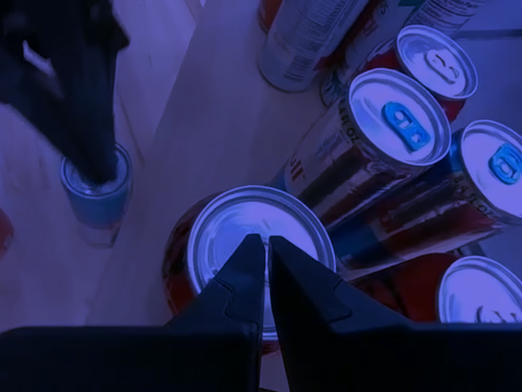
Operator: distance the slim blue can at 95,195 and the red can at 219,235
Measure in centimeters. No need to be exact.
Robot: 17cm
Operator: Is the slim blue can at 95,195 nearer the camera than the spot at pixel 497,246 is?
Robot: yes
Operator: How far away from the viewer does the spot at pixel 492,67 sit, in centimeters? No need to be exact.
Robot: 236cm
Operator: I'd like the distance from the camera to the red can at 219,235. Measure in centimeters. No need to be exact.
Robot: 12cm
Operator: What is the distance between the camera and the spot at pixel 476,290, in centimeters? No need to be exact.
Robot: 15cm
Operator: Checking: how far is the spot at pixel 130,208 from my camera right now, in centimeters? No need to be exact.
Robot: 24cm
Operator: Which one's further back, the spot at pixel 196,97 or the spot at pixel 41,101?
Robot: the spot at pixel 196,97
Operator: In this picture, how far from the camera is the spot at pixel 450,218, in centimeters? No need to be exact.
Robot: 18cm
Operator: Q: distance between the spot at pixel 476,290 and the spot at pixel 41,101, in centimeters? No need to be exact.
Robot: 20cm
